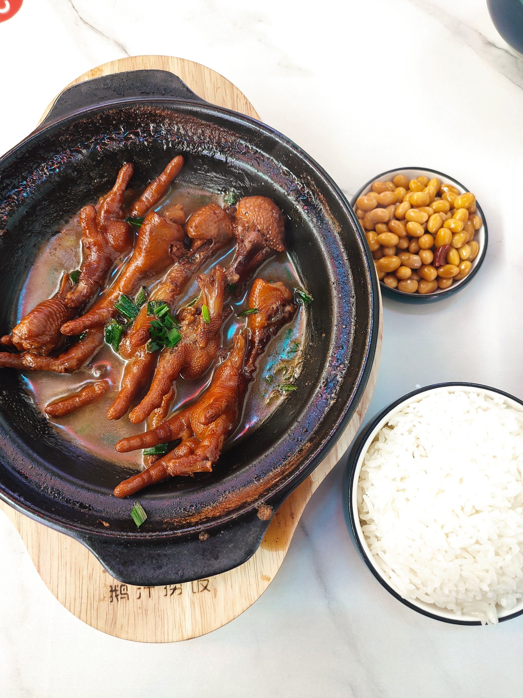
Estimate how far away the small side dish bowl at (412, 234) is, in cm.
32.6
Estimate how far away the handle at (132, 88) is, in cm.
29.4
